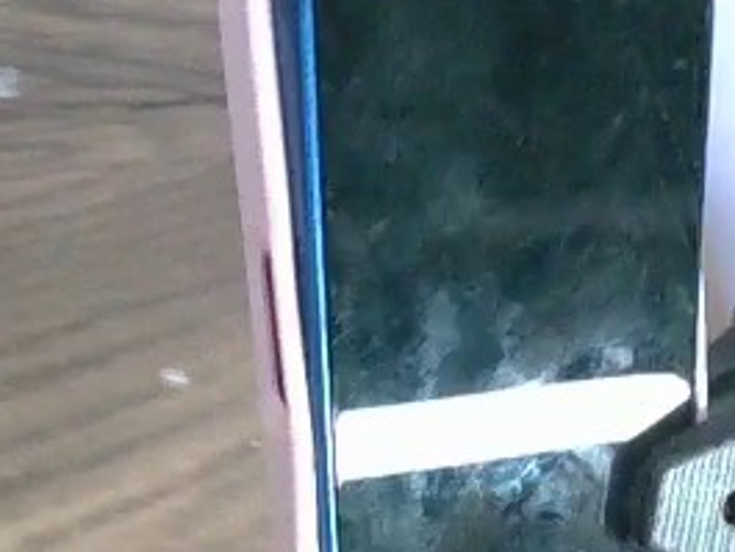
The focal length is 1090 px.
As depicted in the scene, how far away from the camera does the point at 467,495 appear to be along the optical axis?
0.149 metres

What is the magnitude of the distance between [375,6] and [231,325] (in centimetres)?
20.3

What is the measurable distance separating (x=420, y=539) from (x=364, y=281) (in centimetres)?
3.7

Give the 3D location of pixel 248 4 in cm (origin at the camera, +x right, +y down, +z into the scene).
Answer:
(-1.3, -3.1, 13.1)

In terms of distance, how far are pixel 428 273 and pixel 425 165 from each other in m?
0.014

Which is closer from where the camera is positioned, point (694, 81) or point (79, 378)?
point (694, 81)

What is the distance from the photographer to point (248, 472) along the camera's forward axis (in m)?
0.317

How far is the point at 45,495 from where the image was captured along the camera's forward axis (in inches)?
10.45

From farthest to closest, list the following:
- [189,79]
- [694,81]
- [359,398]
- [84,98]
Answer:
1. [189,79]
2. [84,98]
3. [694,81]
4. [359,398]

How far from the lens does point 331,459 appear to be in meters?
0.137

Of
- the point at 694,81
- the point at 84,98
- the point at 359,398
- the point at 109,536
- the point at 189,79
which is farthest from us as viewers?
the point at 189,79

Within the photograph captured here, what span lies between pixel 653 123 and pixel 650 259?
0.065ft

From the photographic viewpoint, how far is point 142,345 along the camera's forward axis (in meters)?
0.299

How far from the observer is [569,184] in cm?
15.3

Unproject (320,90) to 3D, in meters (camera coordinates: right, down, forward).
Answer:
(-0.005, -0.021, 0.131)

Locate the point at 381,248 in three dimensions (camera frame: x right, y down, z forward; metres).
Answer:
(0.002, -0.003, 0.138)

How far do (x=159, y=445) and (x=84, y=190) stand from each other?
6.9cm

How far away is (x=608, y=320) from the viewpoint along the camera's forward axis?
0.522 ft

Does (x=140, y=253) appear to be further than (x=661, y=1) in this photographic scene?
Yes

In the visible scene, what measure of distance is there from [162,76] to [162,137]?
0.063 ft

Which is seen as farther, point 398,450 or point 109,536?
point 109,536

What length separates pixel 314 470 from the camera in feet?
0.448

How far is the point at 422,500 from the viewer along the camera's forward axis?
0.145 meters
